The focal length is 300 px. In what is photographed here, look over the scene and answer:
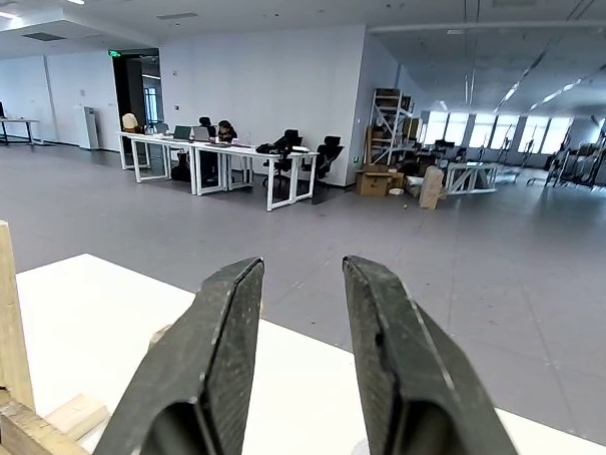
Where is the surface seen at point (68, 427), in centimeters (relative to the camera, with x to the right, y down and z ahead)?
(-22.3, 19.0, 27.7)

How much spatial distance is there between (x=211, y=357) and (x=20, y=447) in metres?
0.198

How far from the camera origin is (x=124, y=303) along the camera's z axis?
507 millimetres

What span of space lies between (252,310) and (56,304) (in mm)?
572

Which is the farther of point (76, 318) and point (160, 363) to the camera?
point (76, 318)

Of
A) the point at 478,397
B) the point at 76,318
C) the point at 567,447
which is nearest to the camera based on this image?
the point at 478,397

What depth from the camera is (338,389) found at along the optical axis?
360mm

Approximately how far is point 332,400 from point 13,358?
0.294 meters

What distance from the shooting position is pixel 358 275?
0.078m

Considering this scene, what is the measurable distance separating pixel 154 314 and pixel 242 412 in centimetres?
47.7

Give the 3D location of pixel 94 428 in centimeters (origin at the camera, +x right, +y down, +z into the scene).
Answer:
(-21.2, 20.4, 29.7)

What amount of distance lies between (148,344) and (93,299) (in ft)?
0.567

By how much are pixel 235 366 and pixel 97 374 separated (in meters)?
0.403

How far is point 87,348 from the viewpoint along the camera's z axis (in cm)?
40.2

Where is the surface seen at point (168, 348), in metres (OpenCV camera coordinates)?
(-0.026, 0.024, 0.059)

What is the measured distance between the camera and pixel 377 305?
0.065 meters

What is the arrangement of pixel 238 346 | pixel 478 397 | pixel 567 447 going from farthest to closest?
pixel 567 447
pixel 238 346
pixel 478 397

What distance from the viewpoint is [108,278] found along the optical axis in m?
0.580

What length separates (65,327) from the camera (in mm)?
440

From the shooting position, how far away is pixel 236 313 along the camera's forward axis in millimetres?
71

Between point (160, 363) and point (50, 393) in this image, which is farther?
point (50, 393)

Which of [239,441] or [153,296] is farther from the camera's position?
[153,296]

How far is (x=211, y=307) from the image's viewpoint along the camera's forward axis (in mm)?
68
